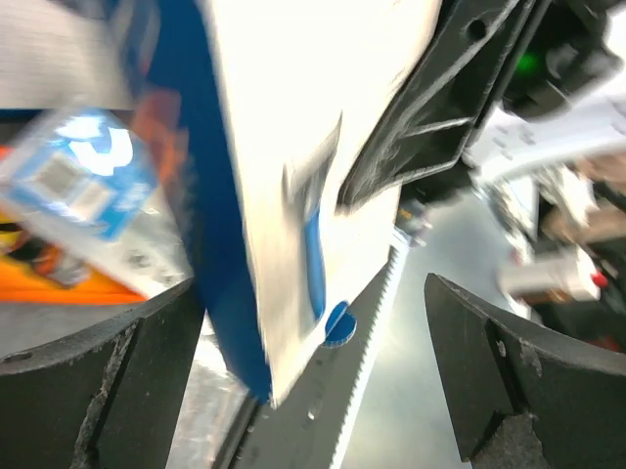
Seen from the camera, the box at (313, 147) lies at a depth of 4.6 in.
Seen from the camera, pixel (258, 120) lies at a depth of 3.7 in.
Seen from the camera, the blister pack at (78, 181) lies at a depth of 10.2 in.
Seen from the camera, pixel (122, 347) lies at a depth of 3.4 in.
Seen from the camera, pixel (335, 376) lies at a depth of 17.6 in.
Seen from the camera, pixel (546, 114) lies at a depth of 10.8 in.
